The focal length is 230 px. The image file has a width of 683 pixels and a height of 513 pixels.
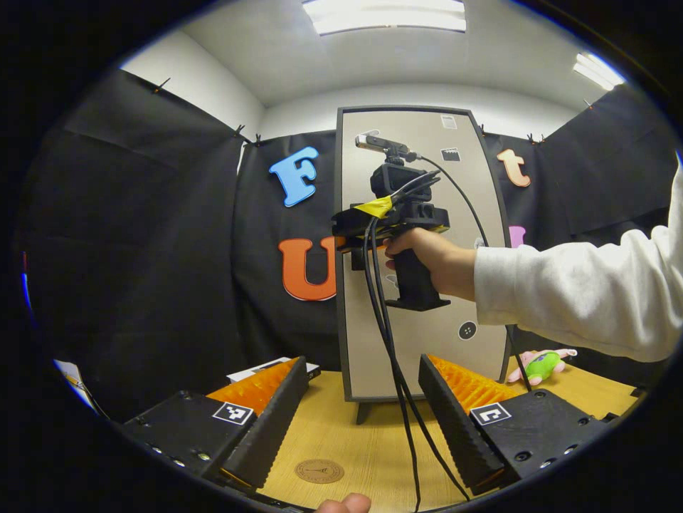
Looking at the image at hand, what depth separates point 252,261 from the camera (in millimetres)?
977

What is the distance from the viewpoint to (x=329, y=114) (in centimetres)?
165.9

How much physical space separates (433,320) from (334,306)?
1.679ft

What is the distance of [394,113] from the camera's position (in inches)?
18.83

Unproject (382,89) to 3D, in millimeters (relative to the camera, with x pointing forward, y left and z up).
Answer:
(1511, -305, 1718)

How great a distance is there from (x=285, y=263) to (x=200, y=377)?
70.2 cm

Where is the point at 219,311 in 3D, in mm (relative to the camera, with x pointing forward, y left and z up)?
(872, 540, -265)

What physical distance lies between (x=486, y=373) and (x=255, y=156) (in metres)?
1.458

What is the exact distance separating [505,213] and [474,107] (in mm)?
1522

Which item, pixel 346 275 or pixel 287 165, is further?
pixel 287 165

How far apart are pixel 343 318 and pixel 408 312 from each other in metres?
0.126

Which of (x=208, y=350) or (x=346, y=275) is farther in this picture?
(x=208, y=350)

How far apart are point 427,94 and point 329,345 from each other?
6.939 ft

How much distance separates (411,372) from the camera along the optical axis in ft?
1.296

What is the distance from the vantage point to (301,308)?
896 mm

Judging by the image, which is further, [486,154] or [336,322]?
[336,322]

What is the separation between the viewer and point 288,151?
1.134m

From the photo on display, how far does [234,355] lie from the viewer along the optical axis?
0.867m

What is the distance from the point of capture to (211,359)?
30.41 inches

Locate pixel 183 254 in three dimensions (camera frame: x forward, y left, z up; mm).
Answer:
(779, 655, 12)

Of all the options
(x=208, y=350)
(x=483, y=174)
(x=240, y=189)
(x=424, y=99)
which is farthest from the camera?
(x=424, y=99)

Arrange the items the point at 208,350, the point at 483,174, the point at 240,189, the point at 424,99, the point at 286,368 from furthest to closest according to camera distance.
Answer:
the point at 424,99 → the point at 240,189 → the point at 208,350 → the point at 483,174 → the point at 286,368

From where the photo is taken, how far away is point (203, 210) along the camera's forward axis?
0.882m
